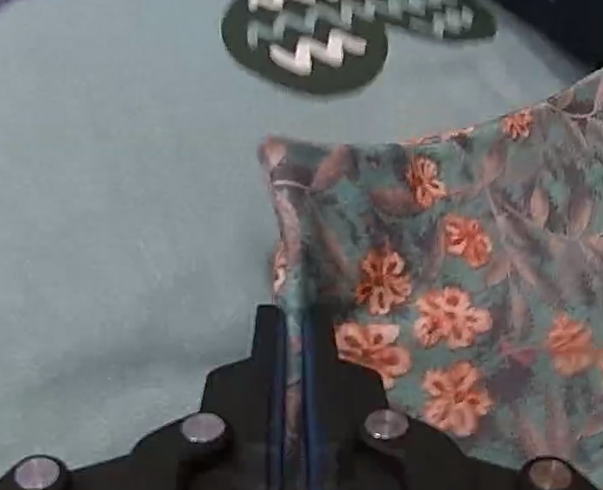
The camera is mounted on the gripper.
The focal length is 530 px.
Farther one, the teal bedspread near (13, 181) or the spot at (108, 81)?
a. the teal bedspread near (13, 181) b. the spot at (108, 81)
b. the spot at (108, 81)
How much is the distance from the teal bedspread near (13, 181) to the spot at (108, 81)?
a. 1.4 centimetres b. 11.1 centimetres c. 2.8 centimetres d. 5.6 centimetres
d. 5.6 centimetres
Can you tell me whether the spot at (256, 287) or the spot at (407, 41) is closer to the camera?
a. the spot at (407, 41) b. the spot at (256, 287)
b. the spot at (256, 287)
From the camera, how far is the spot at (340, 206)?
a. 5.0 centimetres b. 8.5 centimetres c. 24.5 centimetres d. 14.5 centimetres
d. 14.5 centimetres
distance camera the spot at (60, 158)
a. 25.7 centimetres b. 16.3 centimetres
b. 16.3 centimetres
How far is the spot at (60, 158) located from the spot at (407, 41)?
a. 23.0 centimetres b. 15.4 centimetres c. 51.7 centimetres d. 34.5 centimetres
b. 15.4 centimetres
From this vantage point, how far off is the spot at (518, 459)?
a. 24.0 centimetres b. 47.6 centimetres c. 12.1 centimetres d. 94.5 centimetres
c. 12.1 centimetres
